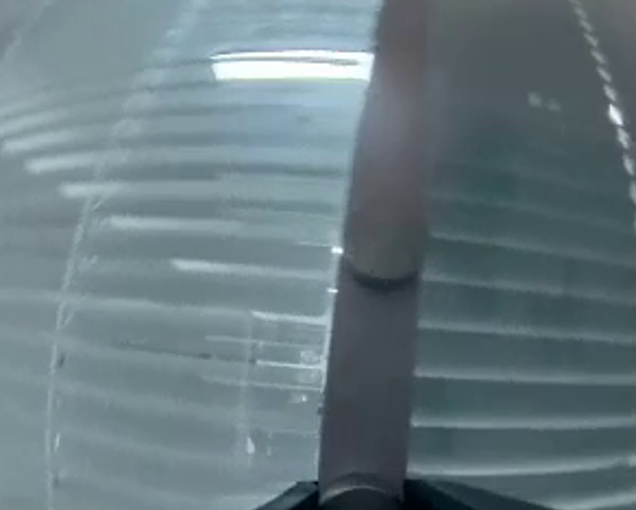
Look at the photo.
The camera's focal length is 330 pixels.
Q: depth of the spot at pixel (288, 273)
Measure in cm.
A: about 16.4 cm
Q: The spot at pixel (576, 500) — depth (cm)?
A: about 10.7 cm
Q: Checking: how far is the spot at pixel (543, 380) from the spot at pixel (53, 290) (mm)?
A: about 292 mm
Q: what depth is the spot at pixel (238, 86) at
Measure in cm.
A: about 21.2 cm
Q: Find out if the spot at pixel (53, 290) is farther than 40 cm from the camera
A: no
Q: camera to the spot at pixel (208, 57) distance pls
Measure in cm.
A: about 22.8 cm
